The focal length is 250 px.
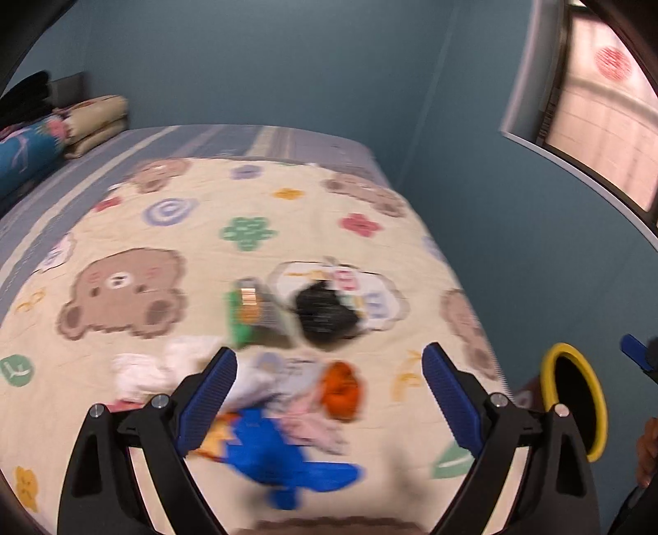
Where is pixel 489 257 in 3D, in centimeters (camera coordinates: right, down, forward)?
(59.3, -8.5, 80.1)

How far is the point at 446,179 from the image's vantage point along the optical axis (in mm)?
1107

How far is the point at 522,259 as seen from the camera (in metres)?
0.634

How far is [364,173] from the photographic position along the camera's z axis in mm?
758

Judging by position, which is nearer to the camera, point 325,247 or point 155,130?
point 325,247

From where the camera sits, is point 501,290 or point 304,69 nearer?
point 501,290

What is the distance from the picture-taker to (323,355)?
296mm

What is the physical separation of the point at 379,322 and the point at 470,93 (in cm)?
126.7

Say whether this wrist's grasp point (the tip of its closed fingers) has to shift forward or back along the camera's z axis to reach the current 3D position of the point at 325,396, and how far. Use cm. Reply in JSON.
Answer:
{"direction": "forward", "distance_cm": 10.0}

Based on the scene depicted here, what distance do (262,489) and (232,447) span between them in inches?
2.13

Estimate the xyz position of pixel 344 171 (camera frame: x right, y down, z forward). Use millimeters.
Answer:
(44, -322, 707)

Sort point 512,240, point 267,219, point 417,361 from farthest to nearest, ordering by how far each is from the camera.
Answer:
point 512,240, point 267,219, point 417,361

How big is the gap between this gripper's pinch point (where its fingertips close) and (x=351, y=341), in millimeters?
194

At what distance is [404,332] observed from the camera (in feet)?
1.105

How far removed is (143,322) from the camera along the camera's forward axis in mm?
261

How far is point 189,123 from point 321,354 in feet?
5.838

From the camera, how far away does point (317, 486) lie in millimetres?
170

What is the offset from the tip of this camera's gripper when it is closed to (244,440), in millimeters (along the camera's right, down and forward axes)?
(-71, 100, 42)

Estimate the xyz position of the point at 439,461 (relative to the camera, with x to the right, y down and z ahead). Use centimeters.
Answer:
(12.1, 19.7, 20.4)

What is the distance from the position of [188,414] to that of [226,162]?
712 millimetres

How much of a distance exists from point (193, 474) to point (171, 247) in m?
0.343

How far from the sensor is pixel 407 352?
314 millimetres

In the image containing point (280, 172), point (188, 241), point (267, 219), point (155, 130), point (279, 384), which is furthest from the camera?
point (155, 130)

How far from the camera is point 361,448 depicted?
0.212 meters

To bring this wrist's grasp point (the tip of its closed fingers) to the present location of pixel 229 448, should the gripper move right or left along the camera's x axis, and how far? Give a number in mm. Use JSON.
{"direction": "left", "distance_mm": 83}

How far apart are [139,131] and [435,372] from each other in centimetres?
196.6

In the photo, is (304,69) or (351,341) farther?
(304,69)
